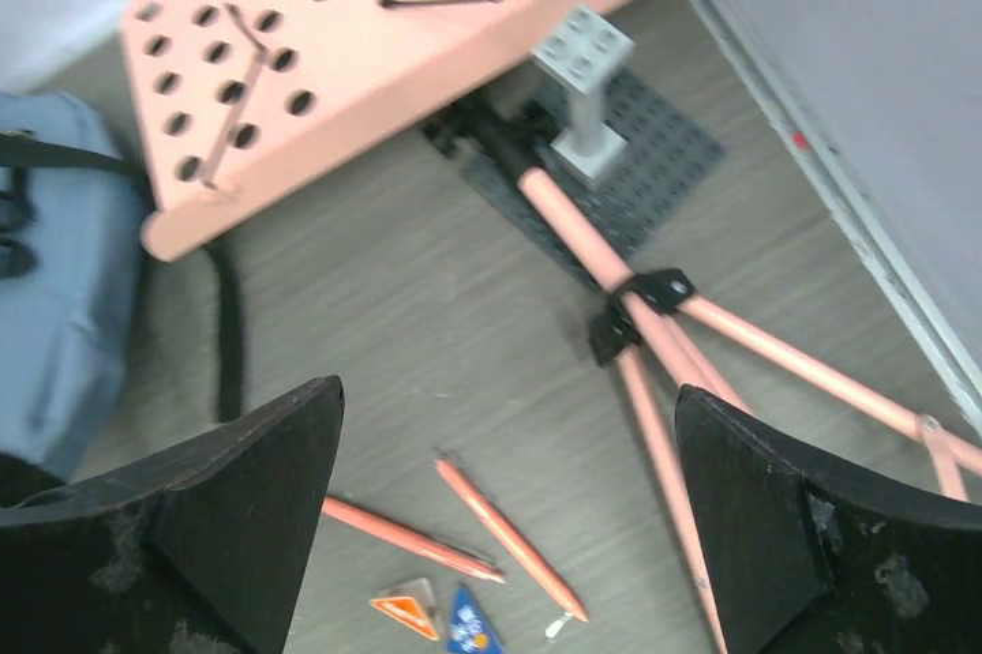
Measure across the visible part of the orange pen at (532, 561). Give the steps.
Real size ~ 14.0 cm
Edges: (438, 460), (587, 621)
Size in pixels = sqrt((587 - 438)**2 + (621 - 460)**2) = 219 px
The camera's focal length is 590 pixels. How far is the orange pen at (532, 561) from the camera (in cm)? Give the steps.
Distance from the camera = focal length * real size / size in pixels = 590 * 14.0 / 219 = 37.7 cm
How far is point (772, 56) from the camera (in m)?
0.397
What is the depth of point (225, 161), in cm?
37.8
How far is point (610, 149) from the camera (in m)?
0.363
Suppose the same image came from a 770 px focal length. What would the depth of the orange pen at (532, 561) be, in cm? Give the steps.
Distance from the camera = focal length * real size / size in pixels = 770 * 14.0 / 219 = 49.2 cm
